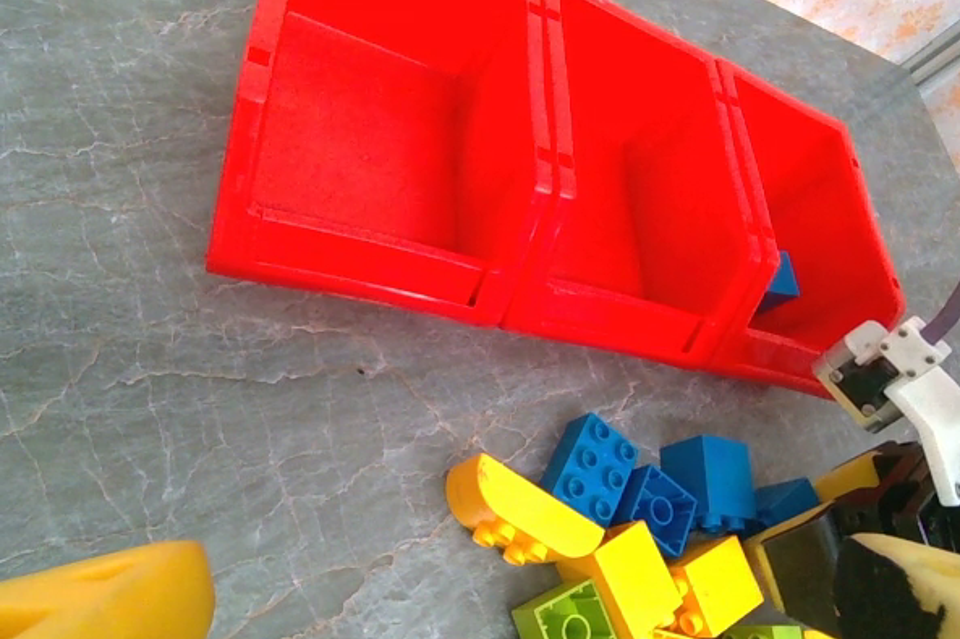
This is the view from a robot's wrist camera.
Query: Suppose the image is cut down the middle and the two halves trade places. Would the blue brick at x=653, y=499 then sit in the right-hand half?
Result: No
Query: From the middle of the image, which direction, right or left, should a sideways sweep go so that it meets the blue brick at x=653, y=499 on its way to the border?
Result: Right
